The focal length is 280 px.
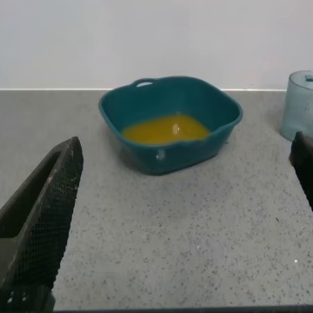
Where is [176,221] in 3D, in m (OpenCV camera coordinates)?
(0.027, 0.088, 0.379)

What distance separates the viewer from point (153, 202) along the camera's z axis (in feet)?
1.337

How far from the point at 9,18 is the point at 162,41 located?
0.356 meters

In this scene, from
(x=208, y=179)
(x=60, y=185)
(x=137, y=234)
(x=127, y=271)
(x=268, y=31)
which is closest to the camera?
(x=60, y=185)

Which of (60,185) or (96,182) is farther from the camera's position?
(96,182)

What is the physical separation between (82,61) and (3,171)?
34.0cm

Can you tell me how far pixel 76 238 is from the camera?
0.366 m

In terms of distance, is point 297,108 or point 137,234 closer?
point 137,234

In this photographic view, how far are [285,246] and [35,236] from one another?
0.337 m

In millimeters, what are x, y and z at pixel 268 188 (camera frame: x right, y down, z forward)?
(168, 49, 416)

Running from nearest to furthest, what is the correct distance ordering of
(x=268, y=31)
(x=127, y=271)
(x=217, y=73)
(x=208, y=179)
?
(x=127, y=271)
(x=208, y=179)
(x=268, y=31)
(x=217, y=73)

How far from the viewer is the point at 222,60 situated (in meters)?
0.648

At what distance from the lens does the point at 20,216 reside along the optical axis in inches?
3.25

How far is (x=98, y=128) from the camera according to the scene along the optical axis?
0.575m

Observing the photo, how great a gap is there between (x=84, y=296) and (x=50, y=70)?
0.578 metres

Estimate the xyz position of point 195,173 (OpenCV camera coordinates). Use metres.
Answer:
(0.063, 0.027, 0.453)

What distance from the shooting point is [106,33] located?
25.30 inches

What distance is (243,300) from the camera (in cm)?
29.2

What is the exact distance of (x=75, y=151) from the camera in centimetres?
11.2

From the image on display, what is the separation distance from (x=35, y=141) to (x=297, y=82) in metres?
0.502

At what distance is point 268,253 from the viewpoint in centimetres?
33.3

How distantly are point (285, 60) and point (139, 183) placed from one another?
45.8cm

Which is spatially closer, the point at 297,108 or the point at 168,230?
the point at 168,230
